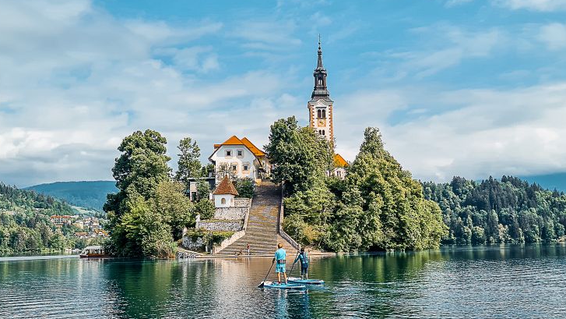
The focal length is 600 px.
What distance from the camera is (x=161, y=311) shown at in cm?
3422

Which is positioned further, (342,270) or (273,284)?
(342,270)

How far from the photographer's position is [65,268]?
7736 cm

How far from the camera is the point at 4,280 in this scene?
58.9 meters

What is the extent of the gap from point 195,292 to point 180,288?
3964 mm

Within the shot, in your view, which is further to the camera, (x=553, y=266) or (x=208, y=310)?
(x=553, y=266)

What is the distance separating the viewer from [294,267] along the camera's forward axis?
66.0 metres

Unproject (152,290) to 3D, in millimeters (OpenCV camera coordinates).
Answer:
(-9855, 9957, 45569)

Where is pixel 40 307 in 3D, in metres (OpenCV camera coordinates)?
(-14.98, 9.16, 37.36)

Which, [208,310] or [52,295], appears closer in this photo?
[208,310]

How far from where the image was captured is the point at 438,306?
110 feet

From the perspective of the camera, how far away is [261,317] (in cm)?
3121

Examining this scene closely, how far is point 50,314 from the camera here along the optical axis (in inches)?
1347

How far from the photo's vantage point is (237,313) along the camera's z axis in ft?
107

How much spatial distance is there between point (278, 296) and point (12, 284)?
92.4 feet

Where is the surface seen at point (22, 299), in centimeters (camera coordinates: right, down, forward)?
(-1807, 970, 4207)

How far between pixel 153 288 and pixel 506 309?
87.7 feet

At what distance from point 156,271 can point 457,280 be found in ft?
109

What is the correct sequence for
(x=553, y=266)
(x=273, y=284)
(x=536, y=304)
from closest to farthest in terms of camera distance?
(x=536, y=304), (x=273, y=284), (x=553, y=266)

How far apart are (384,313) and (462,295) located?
931 cm

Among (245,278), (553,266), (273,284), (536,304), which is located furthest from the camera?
(553,266)

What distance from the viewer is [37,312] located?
35267mm

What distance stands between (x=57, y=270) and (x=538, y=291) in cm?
5706
